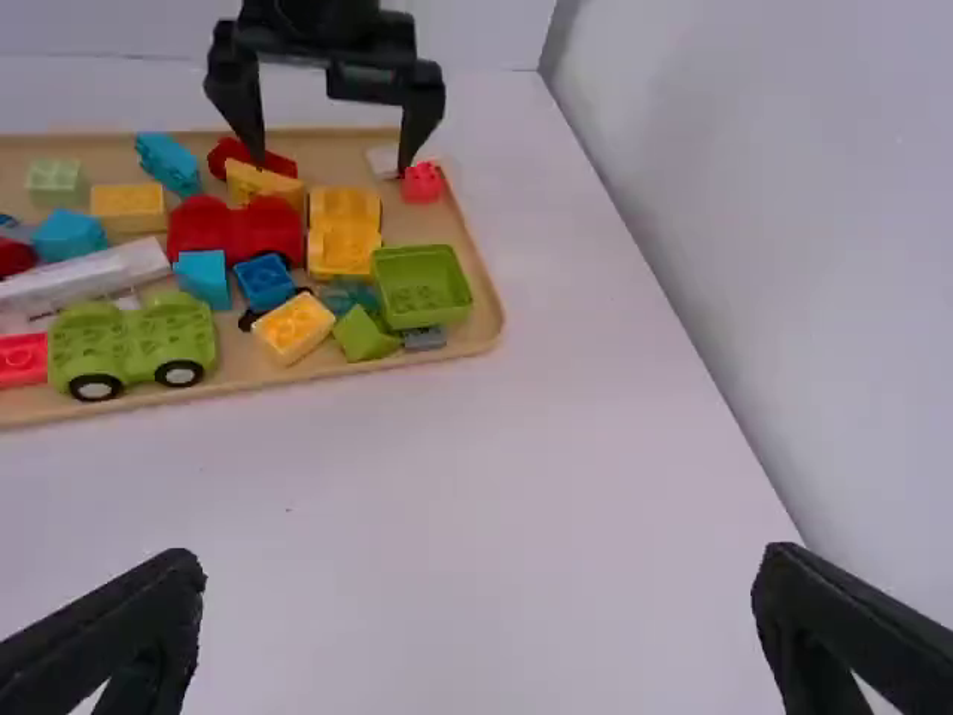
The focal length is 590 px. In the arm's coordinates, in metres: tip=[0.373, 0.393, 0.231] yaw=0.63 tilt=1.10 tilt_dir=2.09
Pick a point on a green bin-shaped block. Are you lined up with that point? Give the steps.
Green bin-shaped block: pixel (422, 286)
Spot straight below the gripper: below the picture
Gap right in the picture ≈ 0.003 m
Gap up in the picture ≈ 0.280 m
Picture right, in the arm's axes = (cos(yaw), sin(yaw)) = (cos(0.63), sin(0.63)) = (0.808, 0.589)
Picture up, in the arm's axes = (-sin(yaw), cos(yaw)) = (-0.589, 0.808)
Move = gap right × picture right + gap up × picture up = 0.003 × (0.808, 0.589) + 0.280 × (-0.589, 0.808) = (-0.162, 0.228) m
Target = tip + move = (0.373, 0.393) + (-0.162, 0.228) = (0.211, 0.621) m
Distance to move = √((-0.162)² + 0.228²) = 0.280 m
Lined up (within 0.02 m)? 0.280 ≥ 0.02, so no
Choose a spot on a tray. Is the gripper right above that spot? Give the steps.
Tray: pixel (492, 316)
Spot straight below the gripper: below the picture
Gap right in the picture ≈ 0.063 m
Gap up in the picture ≈ 0.285 m
Picture right, in the arm's axes = (cos(yaw), sin(yaw)) = (cos(0.63), sin(0.63)) = (0.808, 0.589)
Picture up, in the arm's axes = (-sin(yaw), cos(yaw)) = (-0.589, 0.808)
Move = gap right × picture right + gap up × picture up = 0.063 × (0.808, 0.589) + 0.285 × (-0.589, 0.808) = (-0.117, 0.267) m
Target = tip + move = (0.373, 0.393) + (-0.117, 0.267) = (0.256, 0.660) m
Distance to move = √((-0.117)² + 0.267²) = 0.292 m
Lined up (within 0.02 m)? 0.292 ≥ 0.02, so no
